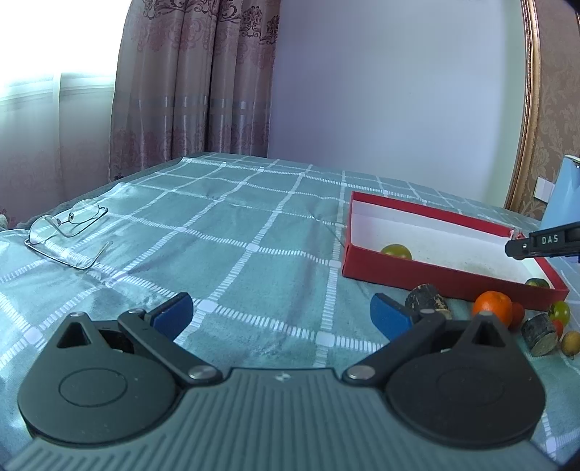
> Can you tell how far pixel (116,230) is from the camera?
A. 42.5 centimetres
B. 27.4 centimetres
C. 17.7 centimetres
B.
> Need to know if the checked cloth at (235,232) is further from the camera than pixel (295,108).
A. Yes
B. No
B.
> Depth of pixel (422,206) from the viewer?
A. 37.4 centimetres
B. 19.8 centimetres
A.
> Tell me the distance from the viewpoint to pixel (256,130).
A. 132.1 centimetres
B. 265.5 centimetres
A.
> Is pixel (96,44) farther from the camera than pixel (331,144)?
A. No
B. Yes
A.
